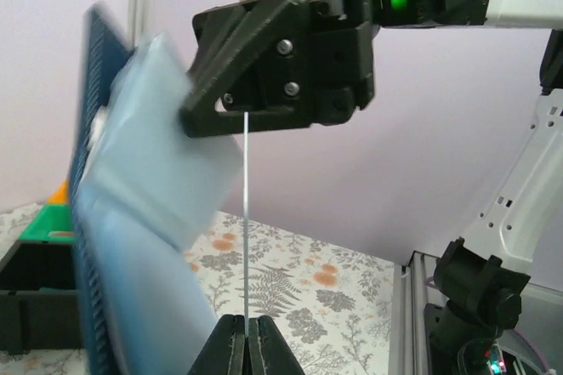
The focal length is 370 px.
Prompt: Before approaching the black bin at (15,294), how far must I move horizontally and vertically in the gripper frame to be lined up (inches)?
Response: 9.0 in left / 6.4 in down

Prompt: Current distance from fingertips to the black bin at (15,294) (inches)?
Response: 13.9 in

